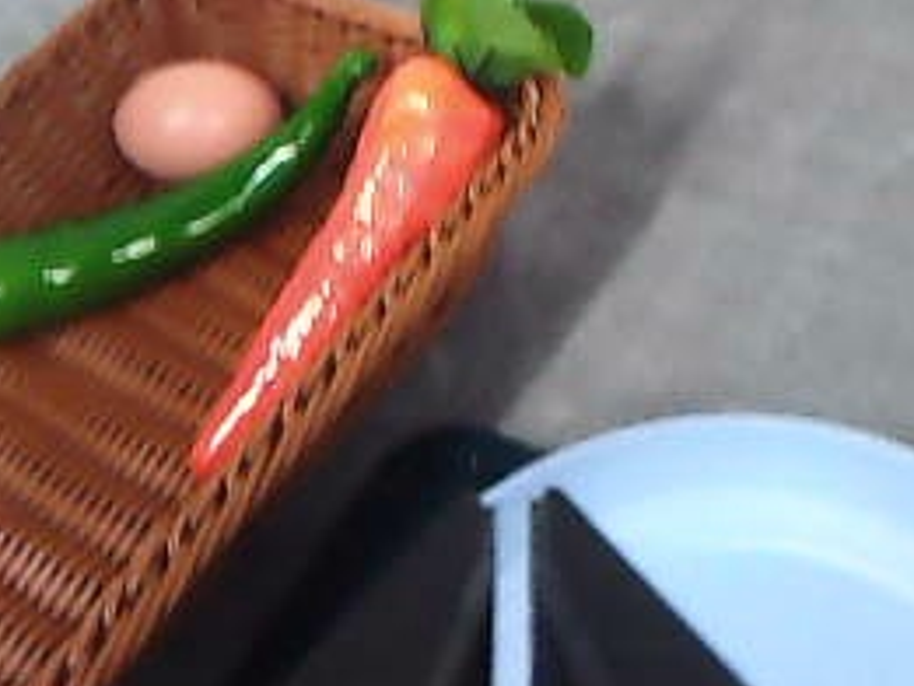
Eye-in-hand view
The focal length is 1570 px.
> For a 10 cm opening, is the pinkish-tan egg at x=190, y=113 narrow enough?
Yes.
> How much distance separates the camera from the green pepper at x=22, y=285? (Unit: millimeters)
Approximately 491 mm.
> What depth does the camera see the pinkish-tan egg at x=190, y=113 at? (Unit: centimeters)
Approximately 52 cm.
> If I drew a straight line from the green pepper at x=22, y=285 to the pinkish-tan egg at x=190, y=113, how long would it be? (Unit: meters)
Approximately 0.08 m.
